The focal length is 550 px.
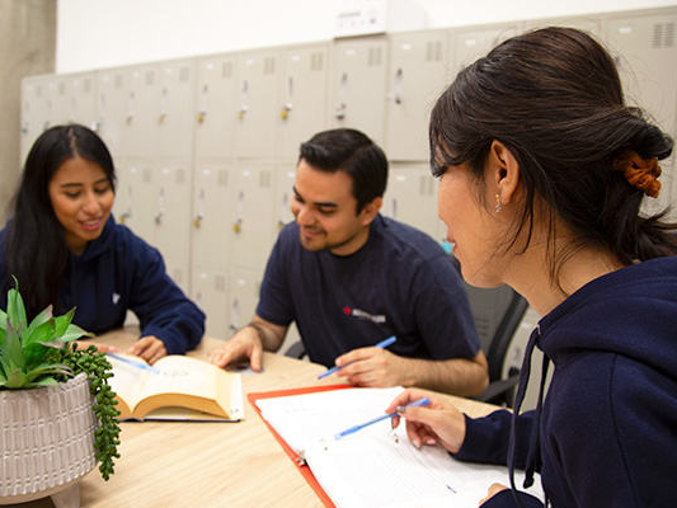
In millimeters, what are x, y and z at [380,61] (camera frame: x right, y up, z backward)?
(220, 1020, -2902)

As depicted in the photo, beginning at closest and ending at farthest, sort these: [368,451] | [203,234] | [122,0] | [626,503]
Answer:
[626,503], [368,451], [203,234], [122,0]

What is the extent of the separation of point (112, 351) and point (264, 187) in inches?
87.2

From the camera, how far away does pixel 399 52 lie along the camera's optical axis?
285 centimetres

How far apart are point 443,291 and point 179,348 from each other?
728mm

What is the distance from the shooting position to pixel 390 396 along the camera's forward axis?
1172 millimetres

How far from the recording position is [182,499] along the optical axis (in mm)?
759

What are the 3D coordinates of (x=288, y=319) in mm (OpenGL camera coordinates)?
(-159, -209, -1742)

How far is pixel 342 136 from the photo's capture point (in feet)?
5.24

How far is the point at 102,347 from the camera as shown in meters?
1.15

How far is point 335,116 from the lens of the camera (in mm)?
3028

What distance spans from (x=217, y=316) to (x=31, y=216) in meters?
2.14

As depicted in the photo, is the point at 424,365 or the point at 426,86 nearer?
the point at 424,365

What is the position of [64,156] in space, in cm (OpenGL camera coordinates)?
(-76, 27, -147)

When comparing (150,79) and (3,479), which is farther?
(150,79)

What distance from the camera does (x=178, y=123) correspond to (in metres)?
3.70

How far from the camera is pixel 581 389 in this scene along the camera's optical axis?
49 cm

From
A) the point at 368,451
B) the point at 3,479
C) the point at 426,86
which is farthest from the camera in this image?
the point at 426,86

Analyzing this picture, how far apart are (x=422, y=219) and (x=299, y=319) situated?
1306 millimetres

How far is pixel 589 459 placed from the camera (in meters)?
0.47

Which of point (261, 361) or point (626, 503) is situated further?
point (261, 361)

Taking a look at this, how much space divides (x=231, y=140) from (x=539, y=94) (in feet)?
9.98

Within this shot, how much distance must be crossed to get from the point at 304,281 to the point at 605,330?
1.23 metres
